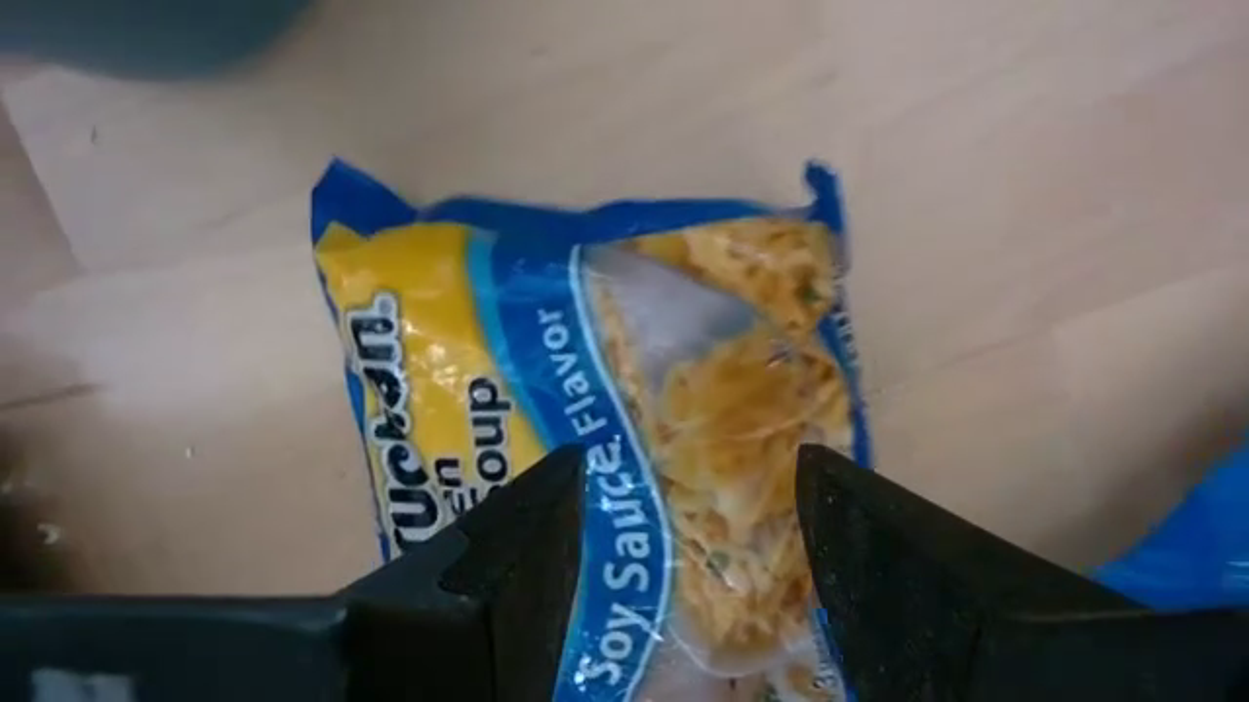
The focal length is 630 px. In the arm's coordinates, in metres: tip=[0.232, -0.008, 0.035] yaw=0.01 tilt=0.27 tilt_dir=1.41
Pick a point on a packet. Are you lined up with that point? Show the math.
Packet: pixel (479, 328)
Going straight down, the gripper lands at: (660, 414)
Offset right in the picture: about -0.041 m
Offset up in the picture: about 0.023 m
Picture right, in the arm's axes = (cos(yaw), sin(yaw)) = (cos(0.01), sin(0.01)) = (1.000, 0.010)
Picture up, in the arm's axes = (-sin(yaw), cos(yaw)) = (-0.010, 1.000)
Move = offset right * picture right + offset up * picture up = -0.041 * (1.000, 0.010) + 0.023 * (-0.010, 1.000) = (-0.041, 0.023) m
Goal = tip + move = (0.232, -0.008) + (-0.041, 0.023) = (0.191, 0.015) m
Distance to move = sqrt((-0.041)^2 + 0.023^2) = 0.047 m
Lined up (within 0.02 m)? 0.047 >= 0.02, so no
